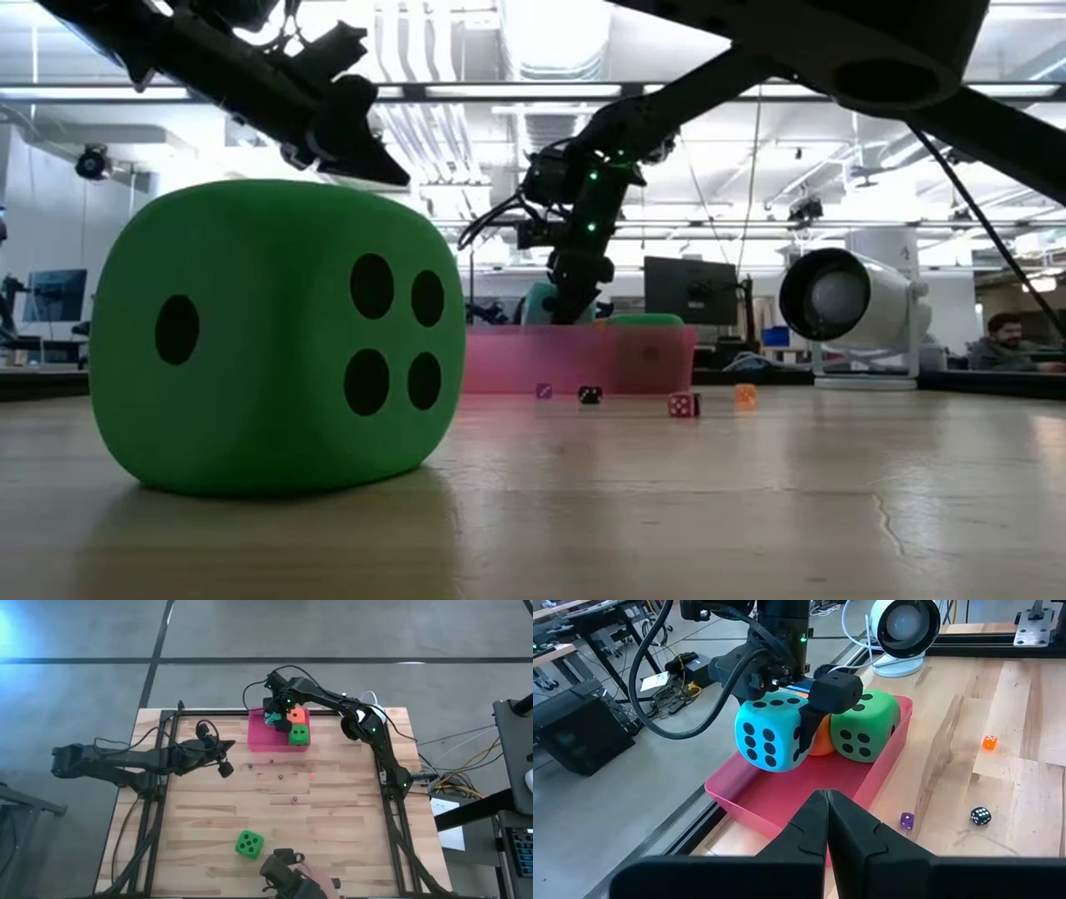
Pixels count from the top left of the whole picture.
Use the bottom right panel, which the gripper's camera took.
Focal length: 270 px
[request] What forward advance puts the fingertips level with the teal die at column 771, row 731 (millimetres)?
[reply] 202 millimetres or so.
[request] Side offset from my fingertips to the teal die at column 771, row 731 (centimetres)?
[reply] About 4.6 centimetres left, I think.
